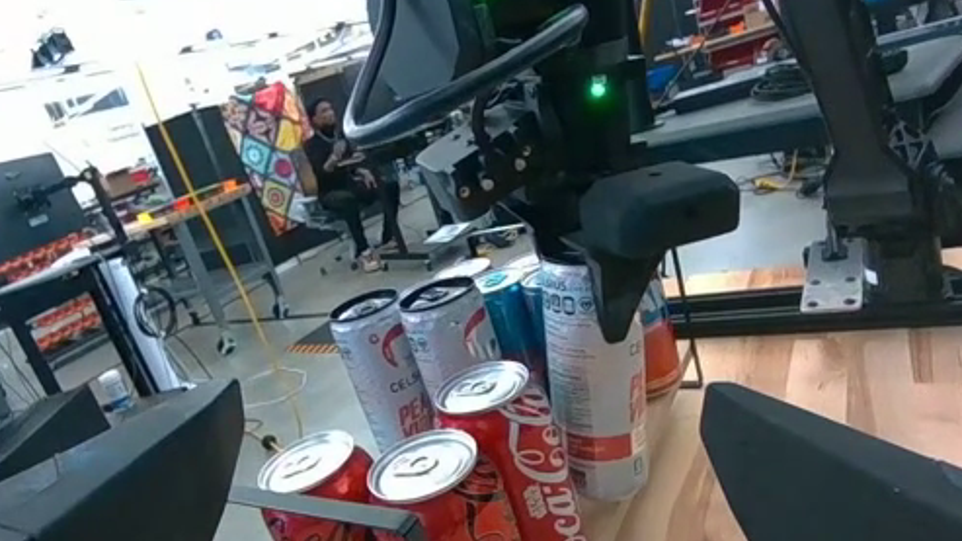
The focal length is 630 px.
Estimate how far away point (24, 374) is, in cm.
315.1
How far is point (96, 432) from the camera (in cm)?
239.6
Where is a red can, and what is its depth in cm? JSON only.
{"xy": [492, 405], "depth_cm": 32.7}
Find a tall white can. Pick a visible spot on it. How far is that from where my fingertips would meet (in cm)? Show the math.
Where the fingertips would meet: at (476, 407), depth ~ 11.0 cm
Tall white can: at (596, 372), depth ~ 36.6 cm
Ahead = object depth - fingertip depth = 36.6 - 11.0 = 25.6 cm
Right of the fingertips ~ 9.3 cm
Down from the fingertips ~ 2.4 cm
Straight-line distance = sqrt(ahead**2 + right**2 + down**2) = sqrt(25.6**2 + 9.3**2 + 2.4**2) = 27.3 cm
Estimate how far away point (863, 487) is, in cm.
7.3
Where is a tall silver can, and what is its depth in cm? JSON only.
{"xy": [365, 329], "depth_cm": 43.7}
